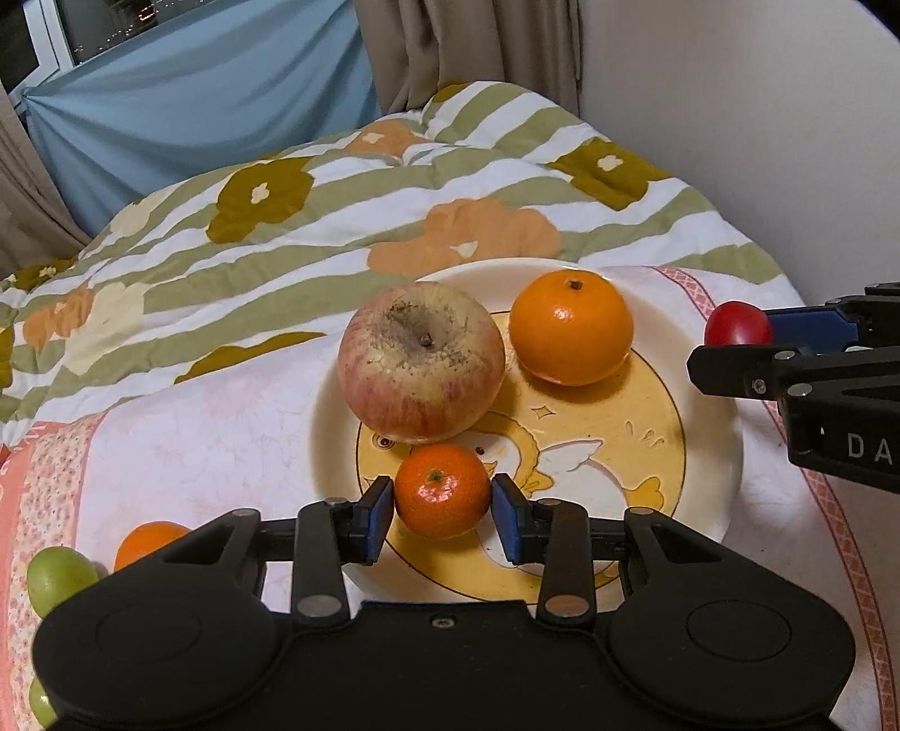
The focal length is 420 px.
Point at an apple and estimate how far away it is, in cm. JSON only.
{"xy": [420, 356], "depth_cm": 15.9}
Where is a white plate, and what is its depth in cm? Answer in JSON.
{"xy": [635, 437], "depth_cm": 18.8}
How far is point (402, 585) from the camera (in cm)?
15.0
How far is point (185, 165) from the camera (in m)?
1.042
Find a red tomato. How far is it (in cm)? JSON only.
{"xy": [736, 323], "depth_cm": 13.0}
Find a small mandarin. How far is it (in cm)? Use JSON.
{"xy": [570, 321], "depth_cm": 18.1}
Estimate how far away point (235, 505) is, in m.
0.200
